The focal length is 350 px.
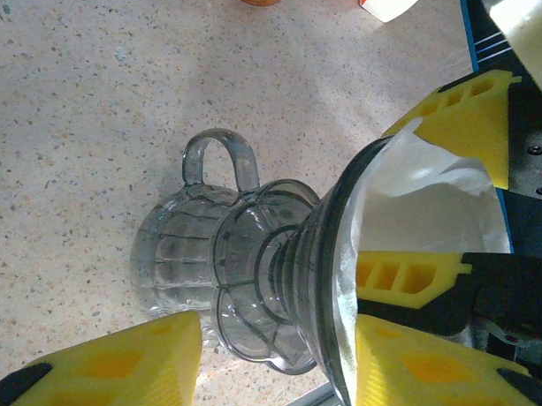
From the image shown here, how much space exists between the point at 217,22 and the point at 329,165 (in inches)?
6.69

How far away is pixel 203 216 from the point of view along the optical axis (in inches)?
7.58

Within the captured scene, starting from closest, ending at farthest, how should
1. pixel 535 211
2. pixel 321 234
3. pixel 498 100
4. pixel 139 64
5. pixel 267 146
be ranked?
pixel 321 234 → pixel 498 100 → pixel 139 64 → pixel 267 146 → pixel 535 211

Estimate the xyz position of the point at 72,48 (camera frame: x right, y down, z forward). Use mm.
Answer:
(-128, -100, 220)

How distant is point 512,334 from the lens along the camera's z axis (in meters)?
0.08

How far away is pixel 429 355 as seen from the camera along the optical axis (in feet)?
0.23

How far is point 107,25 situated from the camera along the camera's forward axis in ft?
0.78

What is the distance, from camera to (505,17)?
0.06 metres

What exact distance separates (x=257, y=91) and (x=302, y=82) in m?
0.06

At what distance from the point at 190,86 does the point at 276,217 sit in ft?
0.51

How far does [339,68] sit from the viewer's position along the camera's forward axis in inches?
15.46

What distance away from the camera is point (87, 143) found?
217 millimetres

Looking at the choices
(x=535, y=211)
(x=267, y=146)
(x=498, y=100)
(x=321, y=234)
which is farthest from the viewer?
(x=535, y=211)

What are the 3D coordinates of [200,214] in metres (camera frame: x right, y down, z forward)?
(-0.041, 0.006, 0.197)

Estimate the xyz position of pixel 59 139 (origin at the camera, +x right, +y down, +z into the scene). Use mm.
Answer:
(-130, -39, 208)

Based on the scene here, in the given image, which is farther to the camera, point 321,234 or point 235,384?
point 235,384

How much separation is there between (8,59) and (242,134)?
16.4 centimetres

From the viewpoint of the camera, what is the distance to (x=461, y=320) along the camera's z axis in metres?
0.09

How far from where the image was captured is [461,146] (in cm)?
15.9

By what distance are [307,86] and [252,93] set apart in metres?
0.07

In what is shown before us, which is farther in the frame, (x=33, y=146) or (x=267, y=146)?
(x=267, y=146)

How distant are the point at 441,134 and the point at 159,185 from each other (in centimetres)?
18.0
